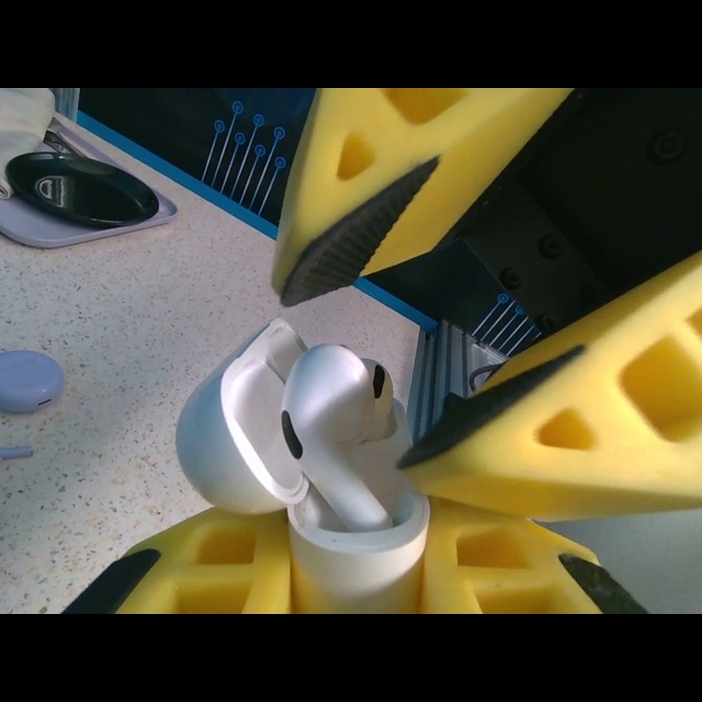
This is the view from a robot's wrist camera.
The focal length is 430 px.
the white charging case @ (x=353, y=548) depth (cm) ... 5.6
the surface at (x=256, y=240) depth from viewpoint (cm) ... 64.3
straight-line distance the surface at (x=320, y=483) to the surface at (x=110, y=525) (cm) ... 27.0
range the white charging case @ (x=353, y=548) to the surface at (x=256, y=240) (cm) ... 63.4
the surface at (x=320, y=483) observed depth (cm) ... 6.3
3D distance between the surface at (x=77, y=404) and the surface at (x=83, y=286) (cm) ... 14.5
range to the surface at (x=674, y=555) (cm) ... 55.7
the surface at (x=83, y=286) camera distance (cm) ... 40.8
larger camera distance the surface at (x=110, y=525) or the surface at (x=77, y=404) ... surface at (x=77, y=404)
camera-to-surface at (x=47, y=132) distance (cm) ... 56.4
